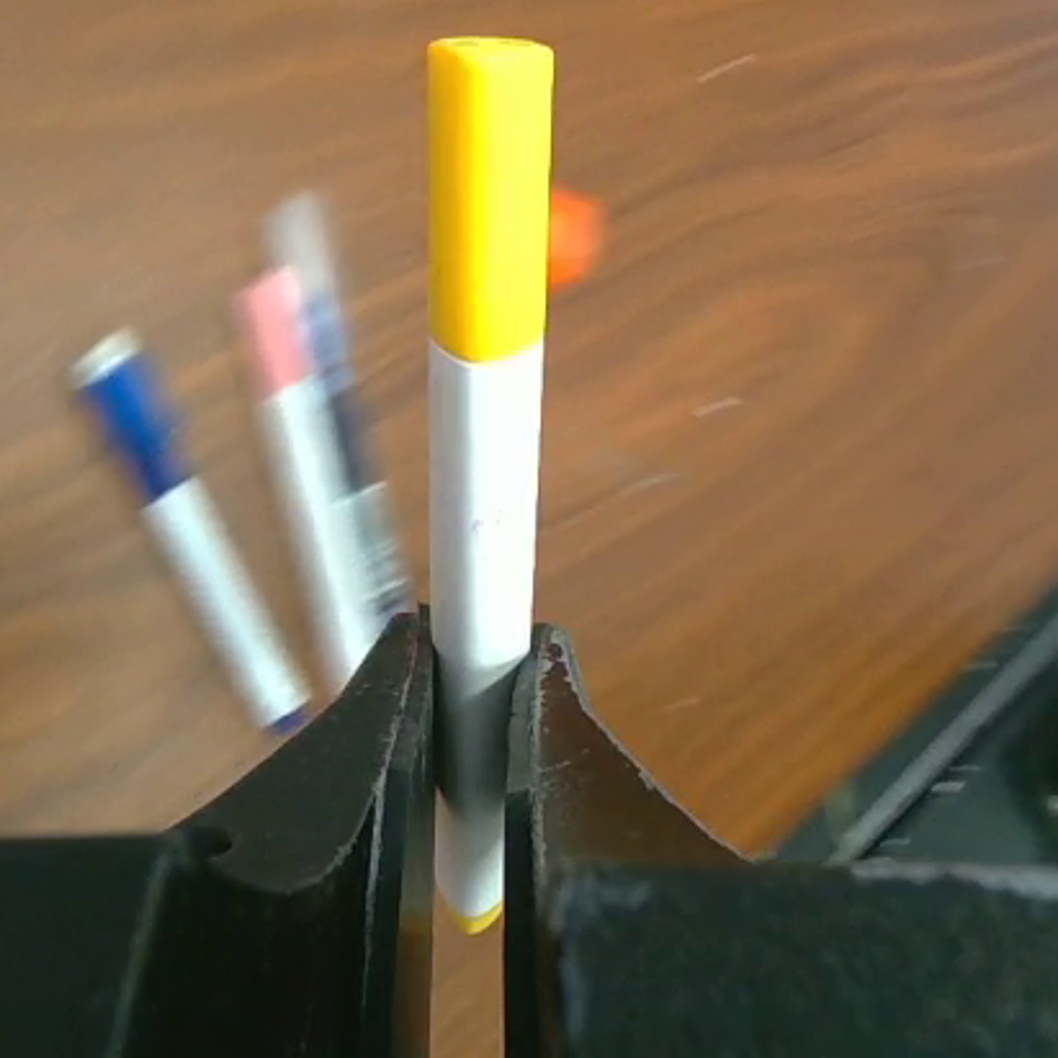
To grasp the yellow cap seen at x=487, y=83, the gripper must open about 1.2 centimeters.
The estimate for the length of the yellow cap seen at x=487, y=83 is 3.0 centimeters.
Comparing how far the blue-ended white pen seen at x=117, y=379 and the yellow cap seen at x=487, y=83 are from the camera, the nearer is the yellow cap.
